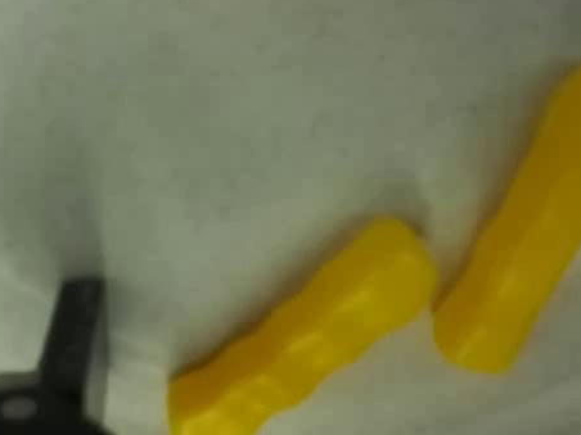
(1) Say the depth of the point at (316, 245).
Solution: 6.1 inches from the camera.
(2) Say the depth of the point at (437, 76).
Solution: 5.8 inches from the camera.
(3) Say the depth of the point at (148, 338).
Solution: 6.3 inches from the camera.
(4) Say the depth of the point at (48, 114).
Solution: 5.5 inches from the camera.
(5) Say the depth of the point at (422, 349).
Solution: 6.6 inches from the camera.
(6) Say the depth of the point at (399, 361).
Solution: 6.7 inches from the camera.
